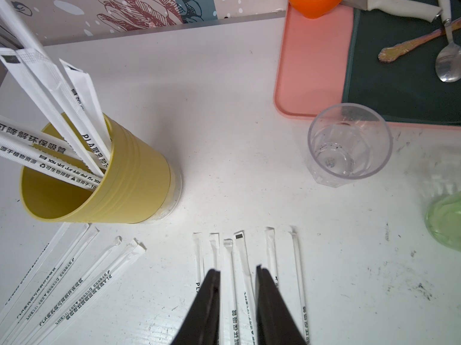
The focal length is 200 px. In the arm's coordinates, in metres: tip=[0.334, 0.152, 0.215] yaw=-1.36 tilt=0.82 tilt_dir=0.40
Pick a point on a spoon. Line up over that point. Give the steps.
Spoon: pixel (452, 61)
Where the gripper would land: (264, 253)
Offset right in the picture ≈ 0.283 m
Offset up in the picture ≈ 0.248 m
Picture right, in the arm's axes = (cos(yaw), sin(yaw)) = (cos(-1.36), sin(-1.36)) = (0.209, -0.978)
Picture up, in the arm's axes = (-sin(yaw), cos(yaw)) = (0.978, 0.209)
Move = offset right · picture right + offset up · picture up = 0.283 · (0.209, -0.978) + 0.248 · (0.978, 0.209) = (0.302, -0.225) m
Target = tip + move = (0.334, 0.152) + (0.302, -0.225) = (0.636, -0.073) m
Length of the move = √(0.302² + (-0.225)²) = 0.377 m
Lined up to begin with (within 0.02 m)? 0.377 ≥ 0.02, so no
